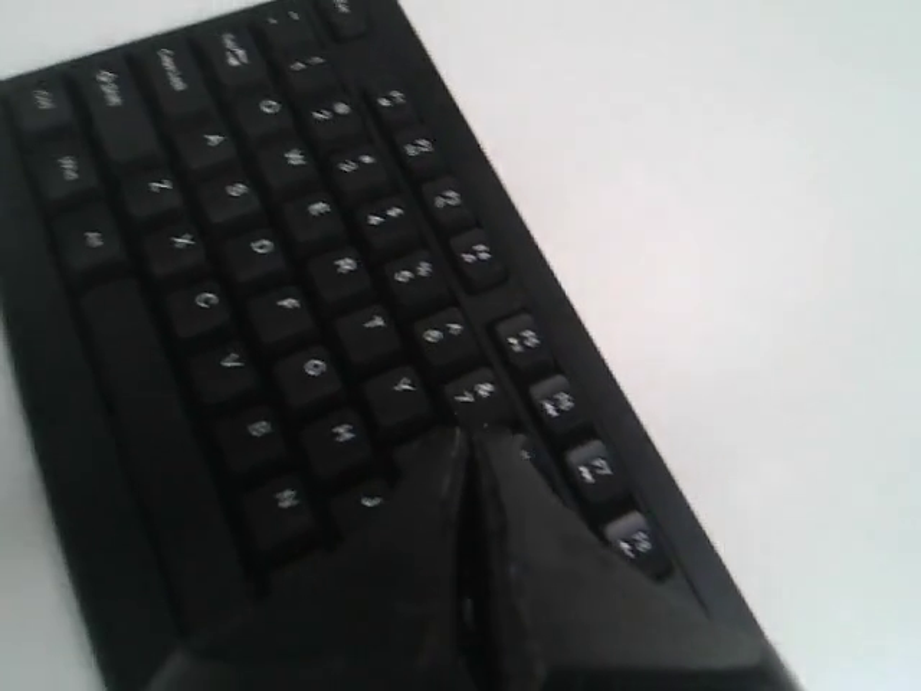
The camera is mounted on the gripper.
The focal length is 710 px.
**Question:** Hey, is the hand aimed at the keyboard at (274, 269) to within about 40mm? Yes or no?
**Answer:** No

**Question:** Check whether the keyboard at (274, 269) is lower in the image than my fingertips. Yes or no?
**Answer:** No

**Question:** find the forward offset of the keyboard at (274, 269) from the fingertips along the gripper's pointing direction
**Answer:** 9.2cm

